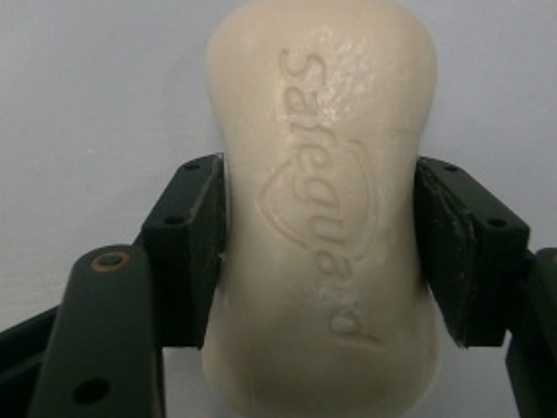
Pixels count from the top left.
How far off is the Safeguard soap bar near (322, 209) from the spot at pixel (100, 236)? Measure in cm.
Answer: 6.7cm
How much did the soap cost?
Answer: The photo can't tell me that.
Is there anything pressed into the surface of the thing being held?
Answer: Yes, the word "Safeguard" is molded into it, with a shield-like outline around the middle letters.
What's the range from the camera to the spot at pixel (492, 187)? Measure in cm.
Answer: 11.3cm
Is the spot at pixel (100, 236) or the Safeguard soap bar near (322, 209) the nearer one?
Answer: The Safeguard soap bar near (322, 209)
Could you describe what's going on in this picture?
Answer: A dark two-jaw gripper is holding a cream-colored bar of soap by its narrow middle, with one jaw on each side. Behind it is a plain, pale grayish surface with nothing else on it.
Let me know the depth of the spot at pixel (151, 8). Measure in cm.
Answer: 11.6cm
